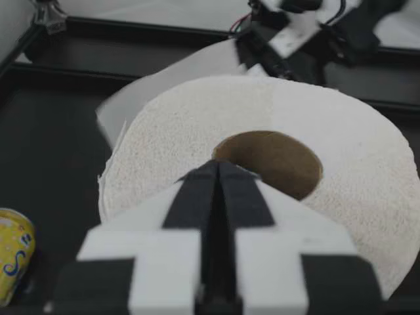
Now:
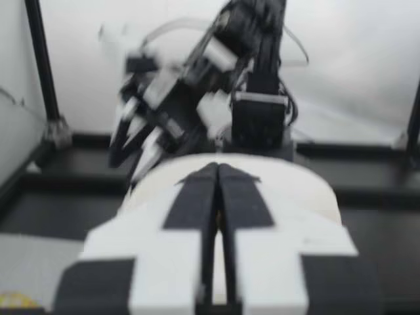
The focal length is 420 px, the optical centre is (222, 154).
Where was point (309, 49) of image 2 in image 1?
out of view
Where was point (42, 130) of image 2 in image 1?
[32, 12]
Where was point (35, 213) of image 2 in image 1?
[28, 111]
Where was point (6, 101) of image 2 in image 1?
out of view
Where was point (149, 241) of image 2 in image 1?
on the gripper
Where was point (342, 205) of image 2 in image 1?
hidden
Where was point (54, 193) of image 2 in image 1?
[48, 89]
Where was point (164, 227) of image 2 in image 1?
on the gripper
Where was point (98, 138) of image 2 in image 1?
[96, 25]
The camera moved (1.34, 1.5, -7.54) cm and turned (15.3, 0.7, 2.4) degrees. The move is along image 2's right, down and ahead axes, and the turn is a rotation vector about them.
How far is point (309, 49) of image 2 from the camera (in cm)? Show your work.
Same point in image 1: out of view, so can't triangulate
Depth ≈ 78.3 cm
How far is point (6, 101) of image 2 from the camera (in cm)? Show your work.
Same point in image 1: out of view, so can't triangulate
Depth ≈ 67.2 cm
